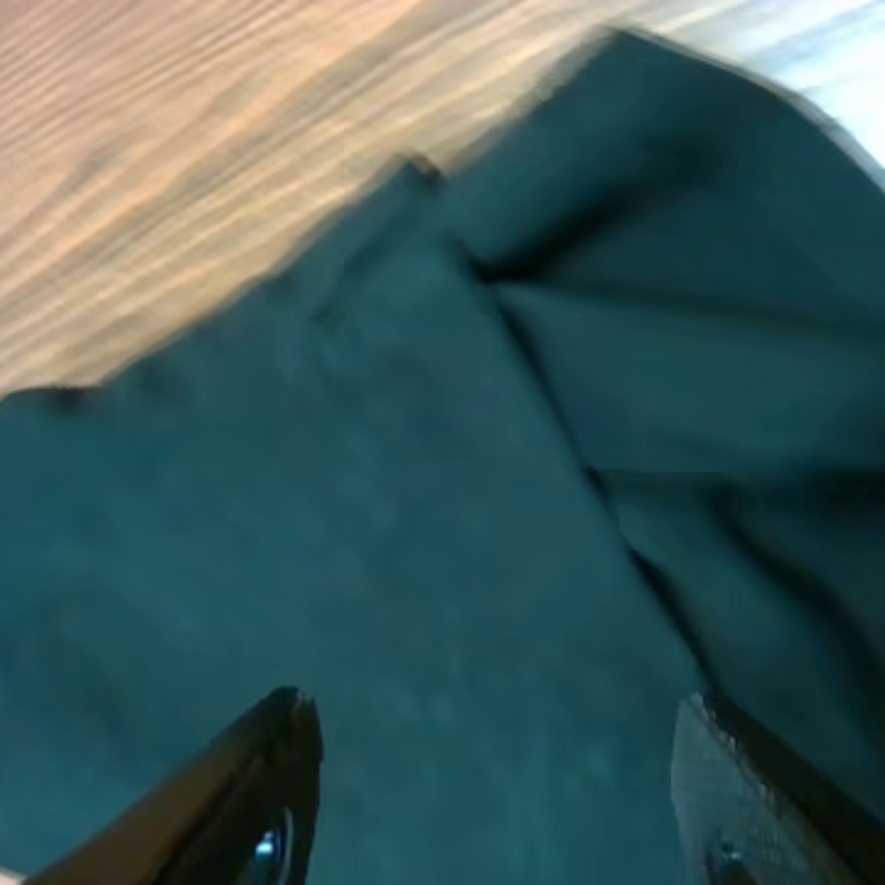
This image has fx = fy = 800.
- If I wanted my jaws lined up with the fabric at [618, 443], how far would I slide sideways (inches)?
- 1.0 inches right.
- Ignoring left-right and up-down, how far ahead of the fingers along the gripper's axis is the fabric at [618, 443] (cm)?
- Approx. 8.2 centimetres.
